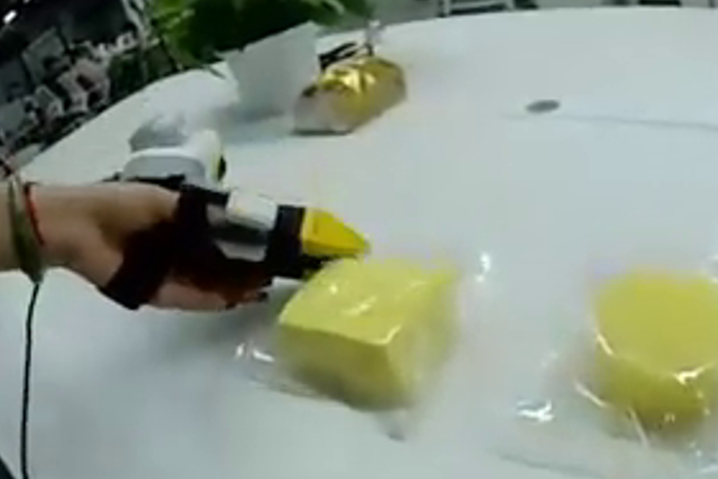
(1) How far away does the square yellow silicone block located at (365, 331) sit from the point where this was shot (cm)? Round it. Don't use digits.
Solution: Twenty-nine centimetres
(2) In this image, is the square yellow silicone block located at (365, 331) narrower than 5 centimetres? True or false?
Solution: False
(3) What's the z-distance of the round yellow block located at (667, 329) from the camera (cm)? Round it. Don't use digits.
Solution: Twenty-three centimetres
